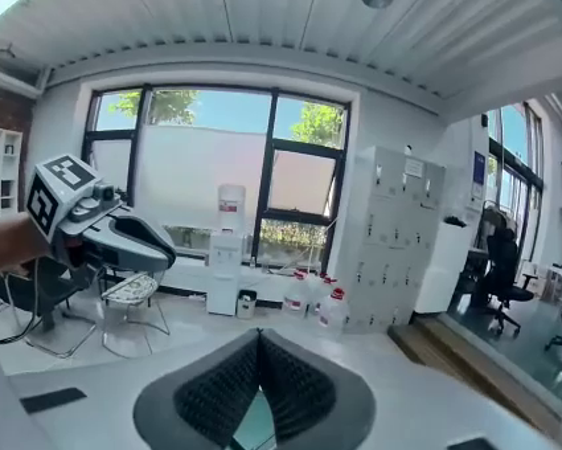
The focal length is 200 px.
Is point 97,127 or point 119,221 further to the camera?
point 97,127

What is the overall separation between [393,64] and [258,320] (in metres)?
3.446

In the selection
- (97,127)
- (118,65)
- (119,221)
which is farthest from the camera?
(97,127)

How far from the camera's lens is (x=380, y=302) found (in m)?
2.084

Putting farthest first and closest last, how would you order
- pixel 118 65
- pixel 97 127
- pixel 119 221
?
pixel 97 127
pixel 118 65
pixel 119 221

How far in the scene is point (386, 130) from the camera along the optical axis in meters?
2.330

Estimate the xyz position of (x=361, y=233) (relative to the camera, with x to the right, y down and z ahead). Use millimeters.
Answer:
(815, 85, 1961)

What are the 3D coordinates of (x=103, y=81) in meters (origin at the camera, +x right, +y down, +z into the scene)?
(-2.477, -2.106, 1.839)

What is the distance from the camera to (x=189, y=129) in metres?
2.360

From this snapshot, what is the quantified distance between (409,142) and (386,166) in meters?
0.994

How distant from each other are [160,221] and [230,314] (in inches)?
62.73

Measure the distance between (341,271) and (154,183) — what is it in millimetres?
2711

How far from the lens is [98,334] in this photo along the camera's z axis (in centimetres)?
122.8

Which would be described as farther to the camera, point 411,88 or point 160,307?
point 411,88

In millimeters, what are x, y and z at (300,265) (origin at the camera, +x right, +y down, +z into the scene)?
(286, 570, 2791)

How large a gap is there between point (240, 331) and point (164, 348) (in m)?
0.759

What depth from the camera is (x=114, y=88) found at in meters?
2.081

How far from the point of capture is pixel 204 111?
7.717 feet

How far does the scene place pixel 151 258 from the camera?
0.195m

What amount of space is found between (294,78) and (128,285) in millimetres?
2791

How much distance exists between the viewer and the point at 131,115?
2232mm

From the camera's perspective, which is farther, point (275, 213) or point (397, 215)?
point (275, 213)

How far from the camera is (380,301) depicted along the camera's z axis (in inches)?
81.92
